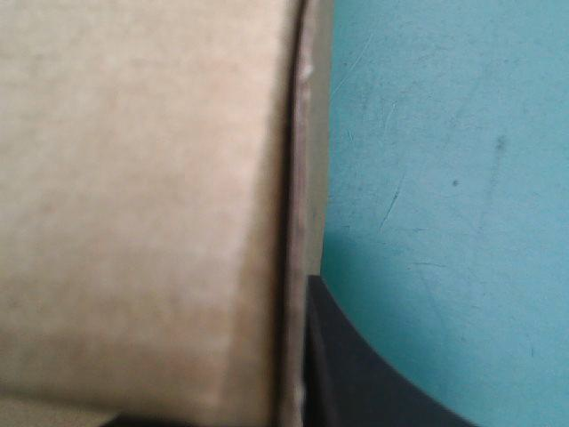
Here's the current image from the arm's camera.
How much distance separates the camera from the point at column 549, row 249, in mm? 255
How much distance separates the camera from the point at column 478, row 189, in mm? 274
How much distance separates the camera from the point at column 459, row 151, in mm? 283
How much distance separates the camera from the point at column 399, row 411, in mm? 63
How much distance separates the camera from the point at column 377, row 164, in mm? 294
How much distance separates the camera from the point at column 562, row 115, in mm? 272
